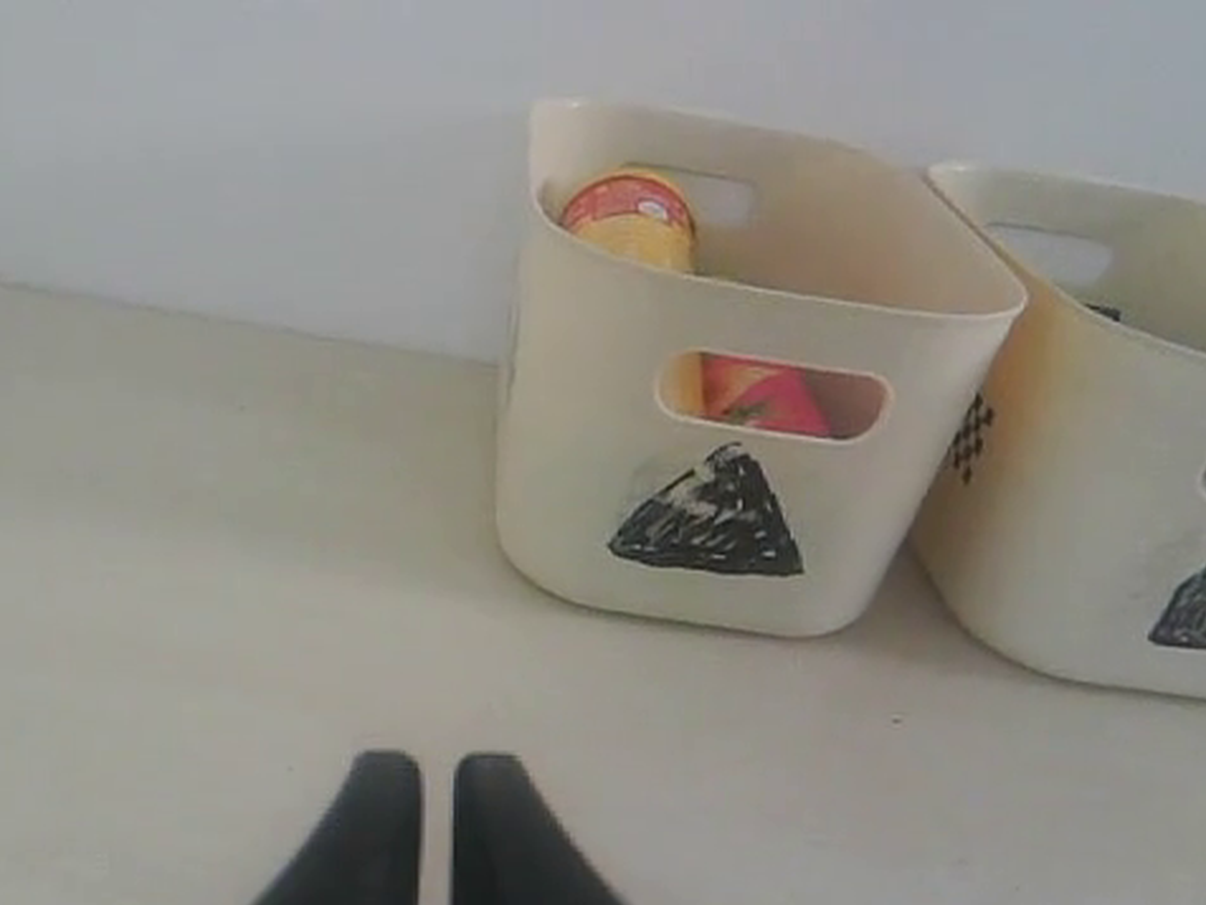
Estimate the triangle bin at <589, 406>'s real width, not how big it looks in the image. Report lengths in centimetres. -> Somewhere near 16.5 centimetres.
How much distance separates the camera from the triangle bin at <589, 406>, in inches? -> It's about 17.3 inches away.
